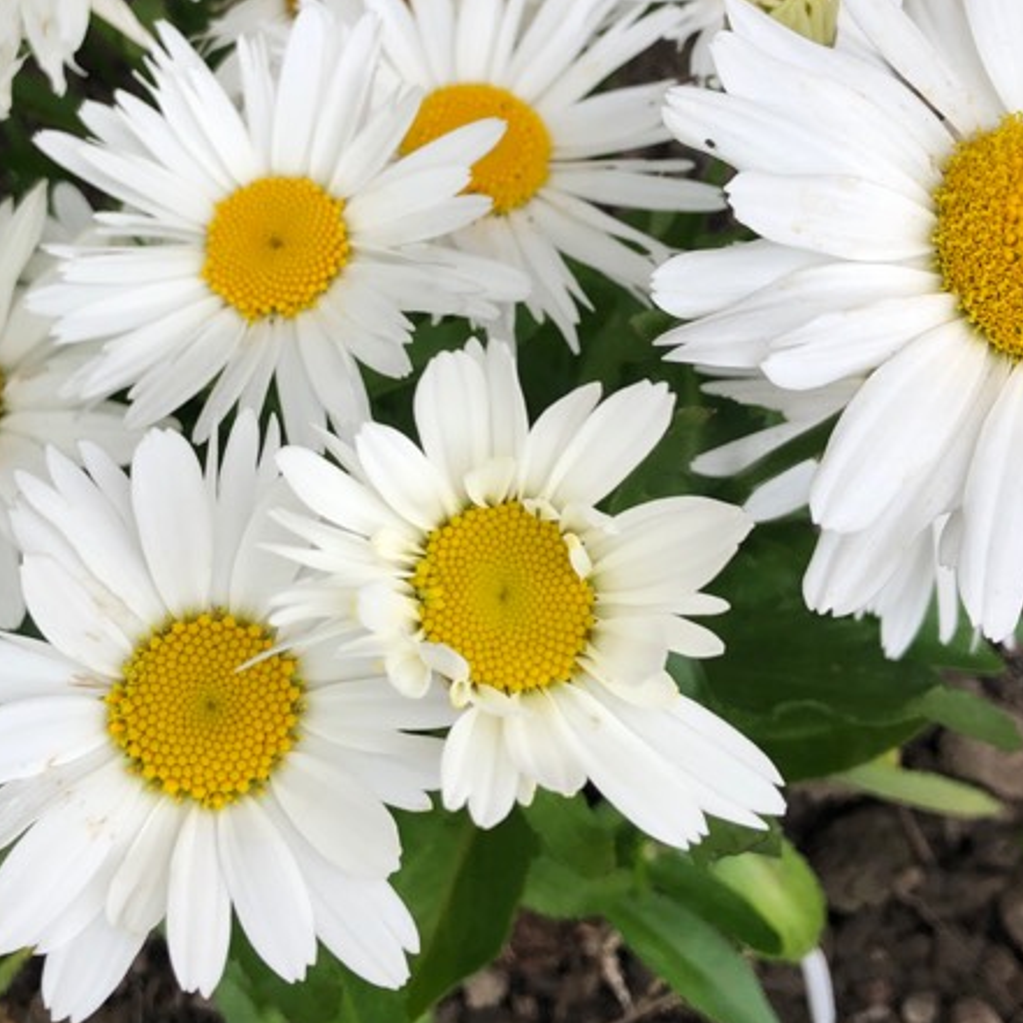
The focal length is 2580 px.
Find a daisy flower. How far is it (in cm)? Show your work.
Pixel: (172, 738)
Endpoints: (89, 451), (279, 975)
Size in the image = sqrt((279 - 89)^2 + (975 - 451)^2) = 557 px
Actual size: about 8.6 cm
Distance from the camera = focal length * actual size / size in the image = 2580 * 8.6 / 557 = 39.8 cm
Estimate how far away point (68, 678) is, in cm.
39.8
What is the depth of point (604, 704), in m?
0.381
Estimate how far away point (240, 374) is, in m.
0.421
